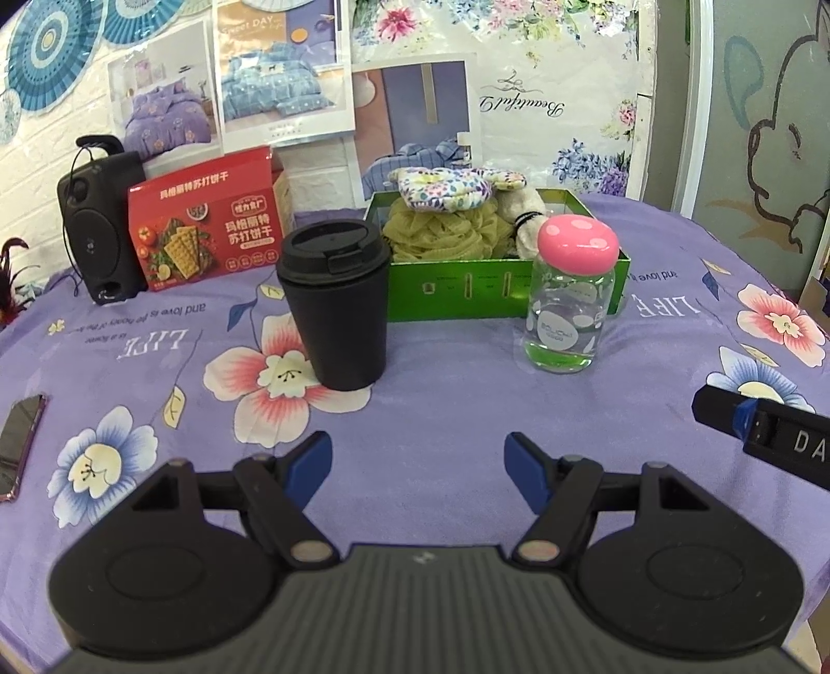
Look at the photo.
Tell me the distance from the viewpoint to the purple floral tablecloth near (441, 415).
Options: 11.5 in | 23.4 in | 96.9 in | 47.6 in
11.5 in
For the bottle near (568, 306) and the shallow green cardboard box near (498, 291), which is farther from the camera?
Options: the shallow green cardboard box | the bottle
the shallow green cardboard box
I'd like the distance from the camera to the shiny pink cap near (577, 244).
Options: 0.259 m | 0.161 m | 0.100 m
0.259 m
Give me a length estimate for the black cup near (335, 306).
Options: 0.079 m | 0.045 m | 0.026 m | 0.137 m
0.137 m
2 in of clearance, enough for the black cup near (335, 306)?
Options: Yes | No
No
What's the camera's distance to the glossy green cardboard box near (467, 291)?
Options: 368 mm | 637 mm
368 mm
